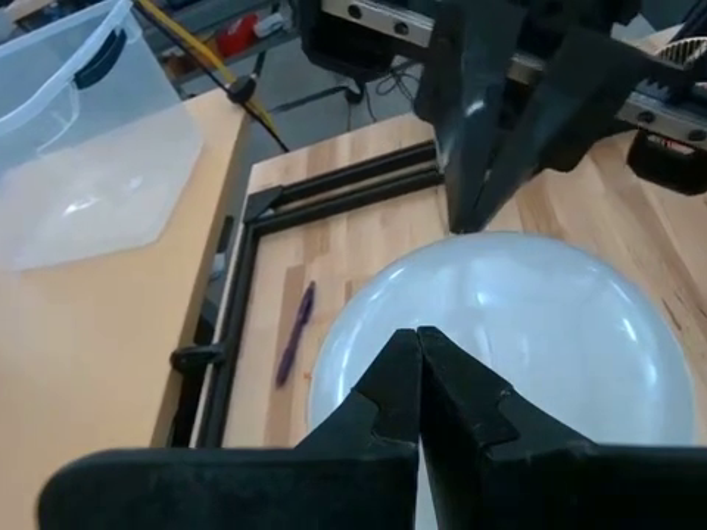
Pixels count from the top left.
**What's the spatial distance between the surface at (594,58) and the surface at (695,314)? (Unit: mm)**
302 millimetres

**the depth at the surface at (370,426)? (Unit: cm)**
6.2 centimetres

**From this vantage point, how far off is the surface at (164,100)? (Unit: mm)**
714 millimetres

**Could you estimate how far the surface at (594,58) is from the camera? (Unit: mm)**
166 millimetres

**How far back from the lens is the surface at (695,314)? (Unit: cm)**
36.9 centimetres

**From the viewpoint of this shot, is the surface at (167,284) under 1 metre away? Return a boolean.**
True

